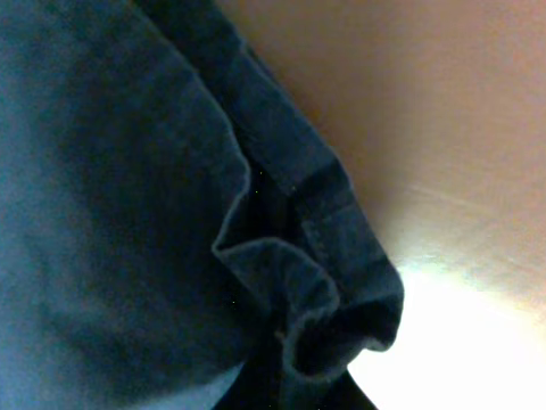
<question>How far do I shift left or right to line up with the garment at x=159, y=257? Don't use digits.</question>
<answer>four centimetres left</answer>
